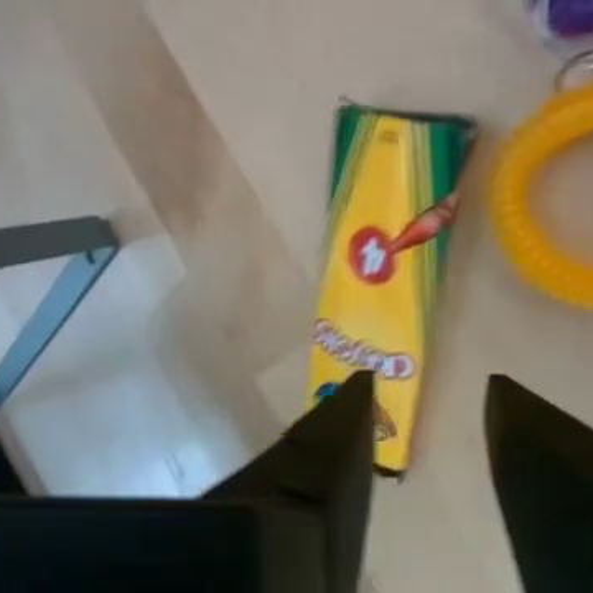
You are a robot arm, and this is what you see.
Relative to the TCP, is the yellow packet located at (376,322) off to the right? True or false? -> false
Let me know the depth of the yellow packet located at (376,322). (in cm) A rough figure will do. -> 15cm
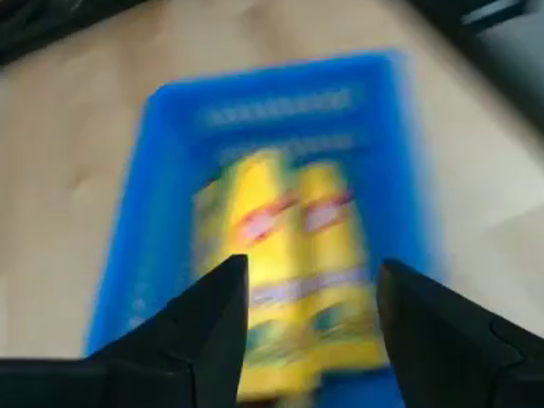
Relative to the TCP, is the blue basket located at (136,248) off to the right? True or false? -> false
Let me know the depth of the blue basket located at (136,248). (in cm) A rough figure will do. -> 18cm
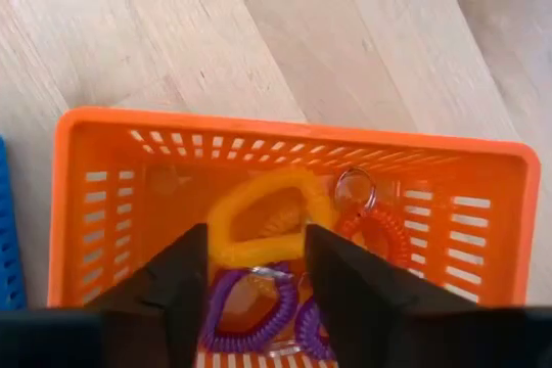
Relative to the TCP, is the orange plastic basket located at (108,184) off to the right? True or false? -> false
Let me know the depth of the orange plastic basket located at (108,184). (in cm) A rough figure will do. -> 13cm
